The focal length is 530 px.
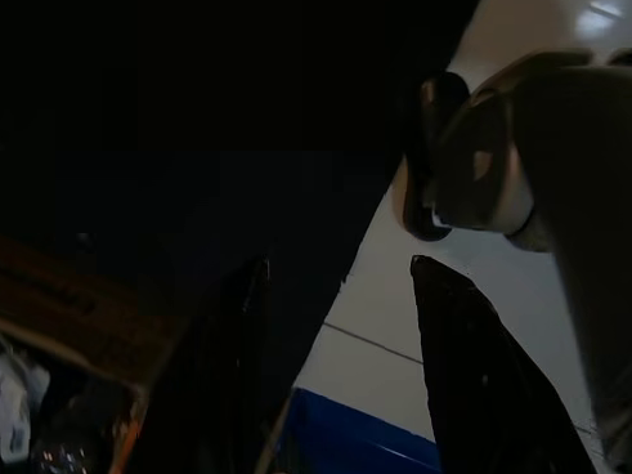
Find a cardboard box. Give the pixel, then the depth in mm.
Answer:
[46, 329], 446 mm

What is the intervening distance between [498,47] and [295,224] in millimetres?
290

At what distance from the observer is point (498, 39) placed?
547 millimetres

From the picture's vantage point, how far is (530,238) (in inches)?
9.76

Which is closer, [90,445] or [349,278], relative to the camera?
[90,445]

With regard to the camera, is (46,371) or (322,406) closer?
(46,371)

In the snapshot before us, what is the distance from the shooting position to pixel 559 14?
0.539m

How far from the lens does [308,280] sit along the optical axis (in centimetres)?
62.9

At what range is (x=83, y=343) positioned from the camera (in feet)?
1.482

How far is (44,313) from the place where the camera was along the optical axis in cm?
46.3

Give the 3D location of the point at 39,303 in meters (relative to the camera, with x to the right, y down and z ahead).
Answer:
(-0.248, 0.059, 0.473)

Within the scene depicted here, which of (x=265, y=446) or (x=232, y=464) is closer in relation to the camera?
(x=232, y=464)

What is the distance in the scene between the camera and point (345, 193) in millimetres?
597

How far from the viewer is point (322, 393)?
2.196 ft

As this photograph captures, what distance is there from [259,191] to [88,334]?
233 mm

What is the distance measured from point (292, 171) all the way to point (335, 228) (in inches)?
3.21

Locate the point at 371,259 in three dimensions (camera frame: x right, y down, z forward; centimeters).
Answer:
(6.4, 2.6, 62.1)

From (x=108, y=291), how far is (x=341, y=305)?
0.263 metres
